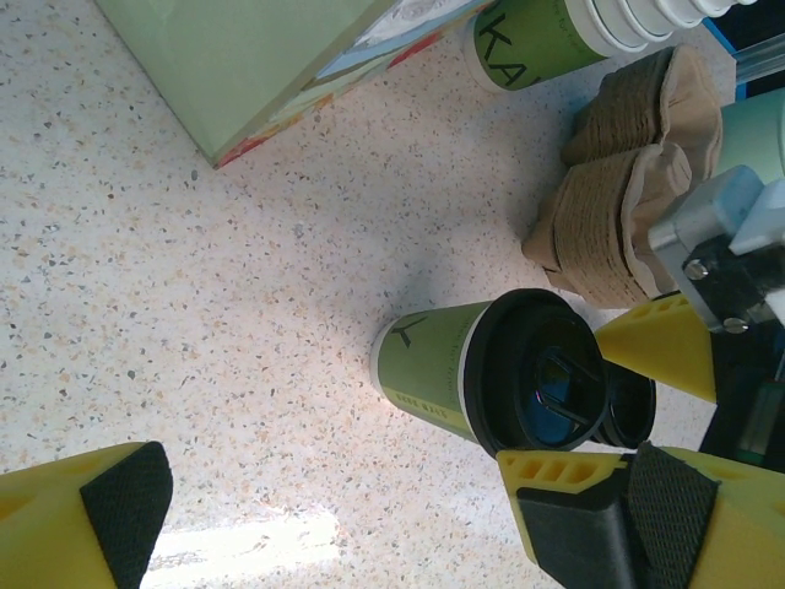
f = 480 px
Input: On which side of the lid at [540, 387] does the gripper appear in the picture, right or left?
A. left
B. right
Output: A.
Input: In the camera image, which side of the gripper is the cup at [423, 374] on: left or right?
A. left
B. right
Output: B.
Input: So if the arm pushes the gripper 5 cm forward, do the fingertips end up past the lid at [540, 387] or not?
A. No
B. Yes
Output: A.
